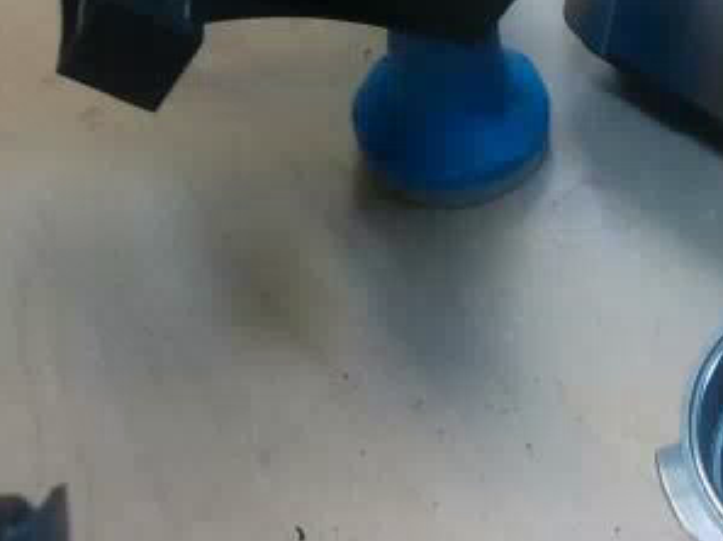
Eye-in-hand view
the surface at (200, 247) camera depth (metres): 0.384
3D distance between the surface at (507, 357) and the surface at (161, 383) (metres): 0.083
the surface at (237, 293) depth value (metres): 0.372
range the surface at (222, 305) to the surface at (237, 293) (metres): 0.005
the surface at (390, 30) distance to camera (metres): 0.330
distance the surface at (200, 247) to the surface at (619, 449) (metres): 0.123
